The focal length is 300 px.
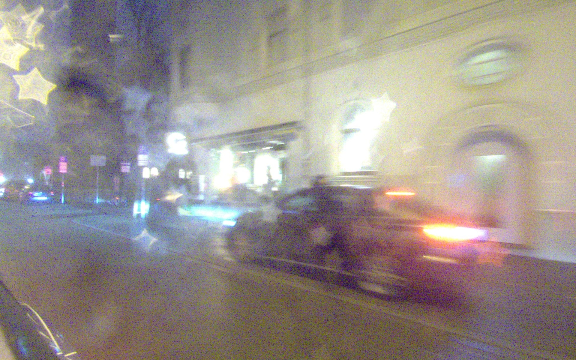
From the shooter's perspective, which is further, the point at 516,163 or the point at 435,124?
the point at 435,124

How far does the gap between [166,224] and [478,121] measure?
397 inches

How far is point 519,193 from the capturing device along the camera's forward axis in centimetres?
617

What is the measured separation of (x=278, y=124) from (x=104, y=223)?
7.68m

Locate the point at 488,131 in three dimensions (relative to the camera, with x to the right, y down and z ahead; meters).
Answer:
(4.38, -0.99, 6.40)

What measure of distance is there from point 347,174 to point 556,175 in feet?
14.7

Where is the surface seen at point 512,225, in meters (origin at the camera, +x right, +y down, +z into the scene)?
(4.77, 0.93, 6.22)

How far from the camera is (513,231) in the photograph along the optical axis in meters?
6.21

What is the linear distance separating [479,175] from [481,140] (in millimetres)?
763

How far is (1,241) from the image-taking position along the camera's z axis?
7829 mm

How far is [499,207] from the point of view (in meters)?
6.43

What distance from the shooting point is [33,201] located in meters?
20.8

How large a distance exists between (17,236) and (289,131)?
8465 mm

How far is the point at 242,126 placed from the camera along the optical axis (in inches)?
452

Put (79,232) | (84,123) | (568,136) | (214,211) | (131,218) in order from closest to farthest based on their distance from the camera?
(568,136) → (79,232) → (214,211) → (131,218) → (84,123)

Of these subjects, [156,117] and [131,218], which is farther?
[156,117]

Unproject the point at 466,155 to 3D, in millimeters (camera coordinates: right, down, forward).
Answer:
(4155, -512, 6812)

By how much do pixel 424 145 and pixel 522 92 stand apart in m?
2.05

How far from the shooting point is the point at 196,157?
43.8 feet

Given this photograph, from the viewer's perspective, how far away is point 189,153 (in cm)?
1363

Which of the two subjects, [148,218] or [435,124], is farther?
[148,218]

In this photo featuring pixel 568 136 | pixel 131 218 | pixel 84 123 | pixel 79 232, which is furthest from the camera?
pixel 84 123

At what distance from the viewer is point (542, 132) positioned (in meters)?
5.73
